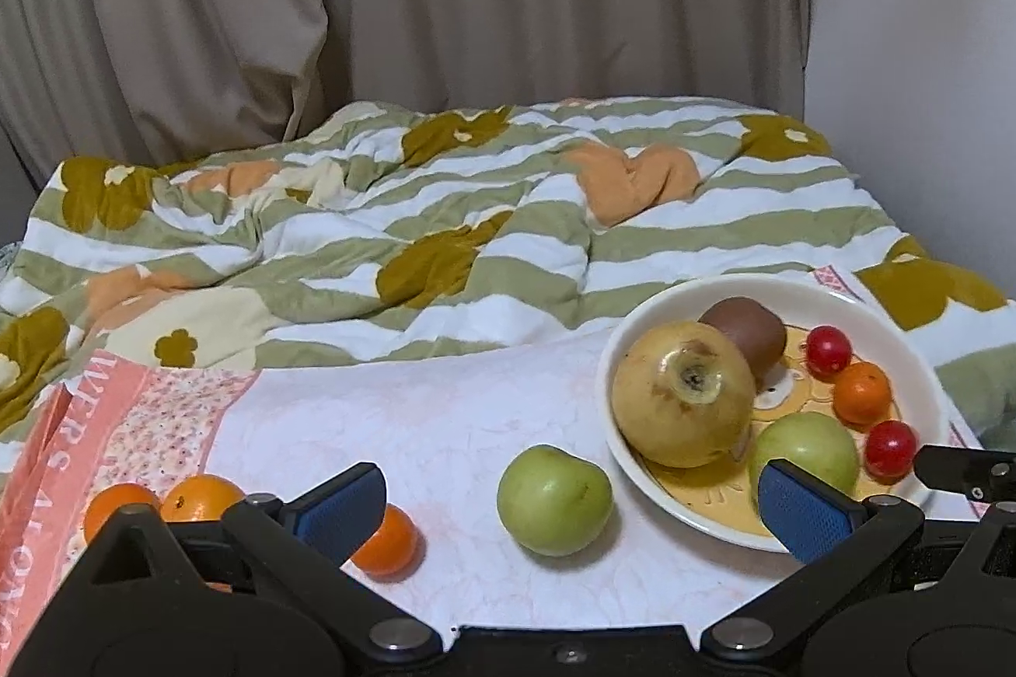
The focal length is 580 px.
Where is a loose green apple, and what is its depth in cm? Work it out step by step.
Location: (553, 499)
Endpoints: (500, 479), (605, 528)
Size in the image = sqrt((605 - 500)^2 + (528 - 479)^2) = 116 px
Real size: about 5.3 cm
Depth = focal length * real size / size in the image = 580 * 5.3 / 116 = 26.5 cm
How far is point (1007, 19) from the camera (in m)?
0.572
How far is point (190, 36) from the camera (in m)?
0.977
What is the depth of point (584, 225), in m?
0.801
